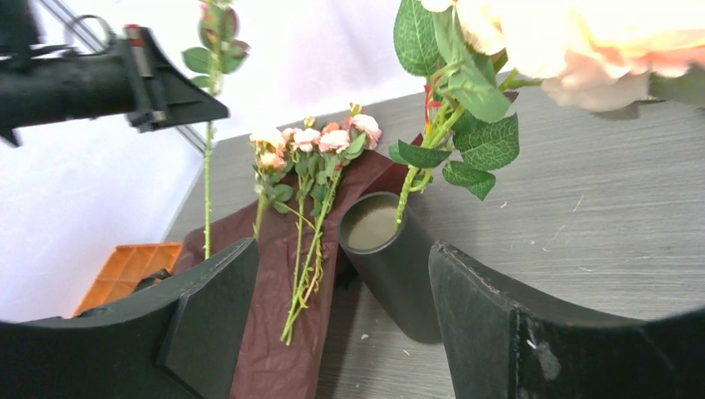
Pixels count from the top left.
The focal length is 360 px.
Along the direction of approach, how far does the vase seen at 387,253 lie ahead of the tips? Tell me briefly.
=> About 84 millimetres, forward only.
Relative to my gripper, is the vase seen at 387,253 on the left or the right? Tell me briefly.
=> Right, judging by the image.
